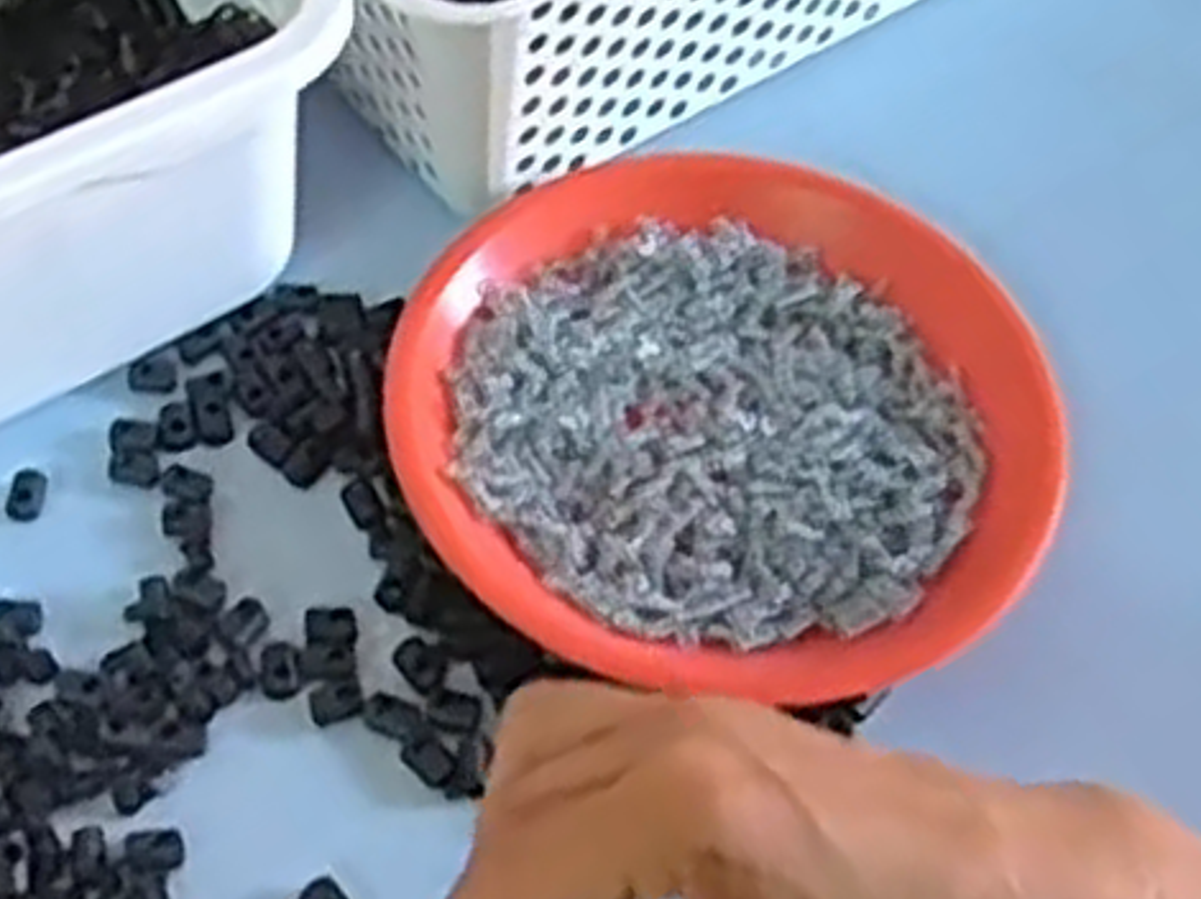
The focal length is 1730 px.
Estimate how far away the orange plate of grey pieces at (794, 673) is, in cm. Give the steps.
Endpoints: (383, 438), (1071, 443)
Actual span ≈ 21.1 cm
Span in pixels = √((1071 − 383)² + (443 − 438)²) = 688 px
Distance = focal length × actual span / span in pixels = 1730 × 21.1 / 688 = 53.1 cm
